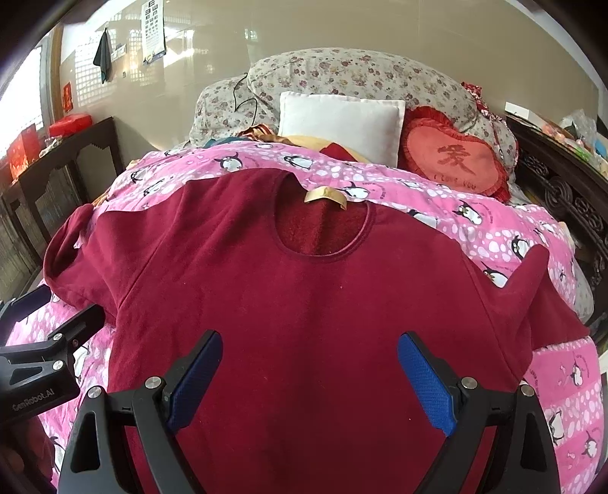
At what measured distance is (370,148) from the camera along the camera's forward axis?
0.588 meters

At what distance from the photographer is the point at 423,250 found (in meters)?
0.212

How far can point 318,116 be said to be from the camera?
23.52 inches

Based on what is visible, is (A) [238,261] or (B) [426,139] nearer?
(A) [238,261]

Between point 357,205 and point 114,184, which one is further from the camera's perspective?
point 114,184

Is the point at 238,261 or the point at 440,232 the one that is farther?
the point at 440,232

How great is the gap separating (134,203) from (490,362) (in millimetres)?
435

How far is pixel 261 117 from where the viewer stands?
2.263 feet

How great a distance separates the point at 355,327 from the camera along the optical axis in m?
0.173

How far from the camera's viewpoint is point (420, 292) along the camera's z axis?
0.181 m

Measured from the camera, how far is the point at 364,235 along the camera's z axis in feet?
0.729

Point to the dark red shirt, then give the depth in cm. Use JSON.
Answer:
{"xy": [312, 288], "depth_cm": 19.4}

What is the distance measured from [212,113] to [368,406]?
3.224 ft

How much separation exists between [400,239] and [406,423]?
16.8 cm

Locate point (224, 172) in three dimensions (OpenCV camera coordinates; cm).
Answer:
(-11.7, -14.1, 30.6)

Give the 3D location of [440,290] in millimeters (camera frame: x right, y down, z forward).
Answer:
(113, 18, 173)

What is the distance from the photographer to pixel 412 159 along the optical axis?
0.627 metres

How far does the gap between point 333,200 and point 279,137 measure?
50.6 cm
